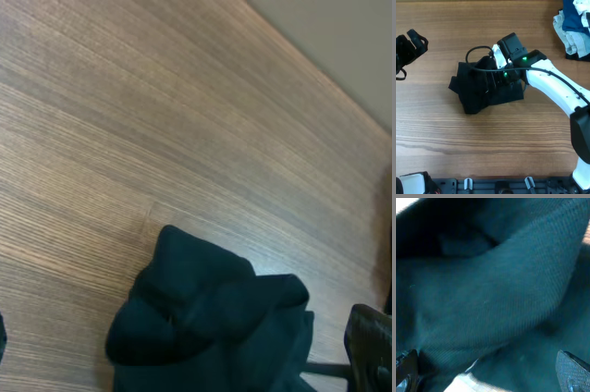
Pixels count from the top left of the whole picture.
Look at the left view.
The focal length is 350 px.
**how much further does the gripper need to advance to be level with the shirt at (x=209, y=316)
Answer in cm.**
19.6 cm

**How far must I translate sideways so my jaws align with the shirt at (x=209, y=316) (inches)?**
Right 1.3 in

